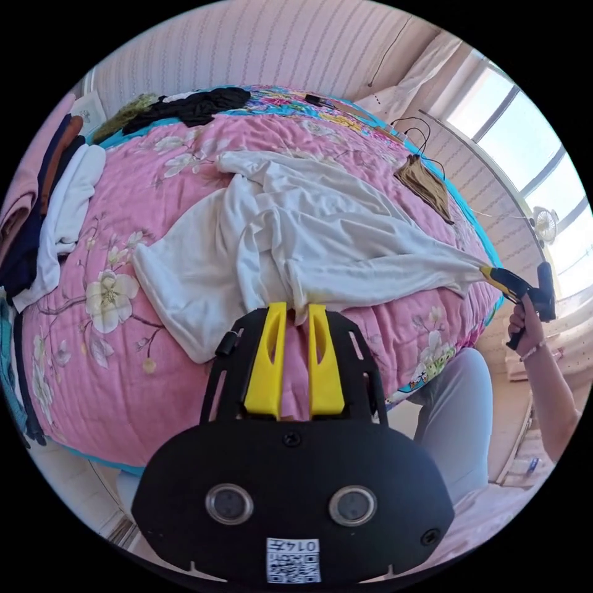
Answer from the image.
> Is the surface at x=166, y=362 located more distant from the camera compared to the surface at x=387, y=390?
No
> Which is farther from the spot the photo was taken from, the surface at x=420, y=199 or the surface at x=381, y=274? Reply in plain English.
I'd go with the surface at x=420, y=199.
> How far away does the surface at x=310, y=289 sit from the point where this was shot (centimeters)? Round it. Reply in plain English.
18 centimetres from the camera.
> How far away from the viewer does the surface at x=244, y=155 sit (centimeters)? Round it. Reply in plain English.
23 centimetres, roughly.
> For this image, determine the depth of the surface at x=296, y=356. Report lengths in centimeters. Round it. Reply in plain English.
The depth is 17 centimetres.
